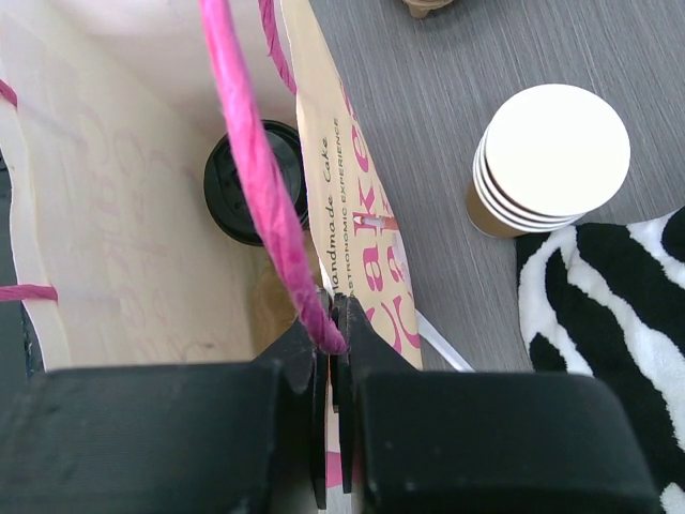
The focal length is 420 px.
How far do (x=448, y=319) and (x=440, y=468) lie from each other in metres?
0.36

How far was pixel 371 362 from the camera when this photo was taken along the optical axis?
0.284 ft

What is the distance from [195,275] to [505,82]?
1.115ft

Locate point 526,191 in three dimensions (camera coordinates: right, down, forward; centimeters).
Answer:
(11.3, -4.1, 25.9)

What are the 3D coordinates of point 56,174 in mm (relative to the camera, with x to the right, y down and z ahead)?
(-131, -38, 189)

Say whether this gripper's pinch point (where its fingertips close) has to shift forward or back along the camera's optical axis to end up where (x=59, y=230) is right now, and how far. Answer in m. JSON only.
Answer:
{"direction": "forward", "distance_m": 0.033}

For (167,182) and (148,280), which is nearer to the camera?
(148,280)

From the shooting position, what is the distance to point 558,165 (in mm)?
260

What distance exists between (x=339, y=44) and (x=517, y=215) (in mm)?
270

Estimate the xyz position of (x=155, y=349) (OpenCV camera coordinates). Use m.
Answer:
(-0.101, 0.050, 0.224)

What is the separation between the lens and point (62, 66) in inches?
7.76

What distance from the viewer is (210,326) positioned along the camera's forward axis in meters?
0.29

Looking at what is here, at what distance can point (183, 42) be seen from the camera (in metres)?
0.22

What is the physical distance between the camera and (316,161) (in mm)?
143

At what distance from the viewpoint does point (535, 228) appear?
0.942 ft

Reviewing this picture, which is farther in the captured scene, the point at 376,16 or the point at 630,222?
the point at 376,16

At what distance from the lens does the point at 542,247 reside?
36.2 cm

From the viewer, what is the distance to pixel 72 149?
0.654 ft

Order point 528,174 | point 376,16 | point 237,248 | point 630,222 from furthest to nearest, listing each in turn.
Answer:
point 376,16 → point 630,222 → point 237,248 → point 528,174

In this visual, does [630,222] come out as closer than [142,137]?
No

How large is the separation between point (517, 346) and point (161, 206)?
0.31 m

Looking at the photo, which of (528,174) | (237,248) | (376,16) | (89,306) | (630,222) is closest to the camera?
(89,306)

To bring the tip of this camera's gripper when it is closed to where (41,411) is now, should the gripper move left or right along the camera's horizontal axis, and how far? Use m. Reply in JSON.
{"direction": "left", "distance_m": 0.021}

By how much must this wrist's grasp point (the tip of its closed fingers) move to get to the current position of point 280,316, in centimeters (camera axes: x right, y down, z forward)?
(-5.2, 3.3, 21.2)

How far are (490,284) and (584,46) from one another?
0.25m

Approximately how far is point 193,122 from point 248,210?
0.07 meters

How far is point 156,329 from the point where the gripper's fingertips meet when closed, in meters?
0.13
